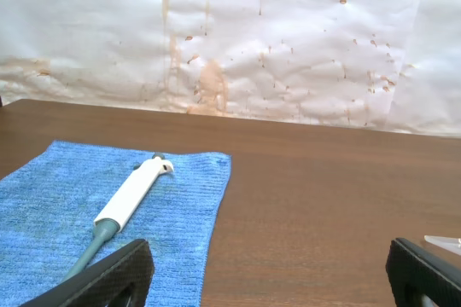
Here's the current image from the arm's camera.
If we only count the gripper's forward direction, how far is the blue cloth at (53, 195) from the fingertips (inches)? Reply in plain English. Close to 7.9 inches.
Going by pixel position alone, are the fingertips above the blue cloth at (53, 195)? No.
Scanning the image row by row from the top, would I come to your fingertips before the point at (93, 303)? Yes.
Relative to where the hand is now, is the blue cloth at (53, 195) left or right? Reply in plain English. For the blue cloth at (53, 195), it's left.
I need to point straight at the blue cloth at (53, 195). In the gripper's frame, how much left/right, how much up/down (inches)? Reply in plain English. Move the gripper 11.1 inches to the left and 5.1 inches down.
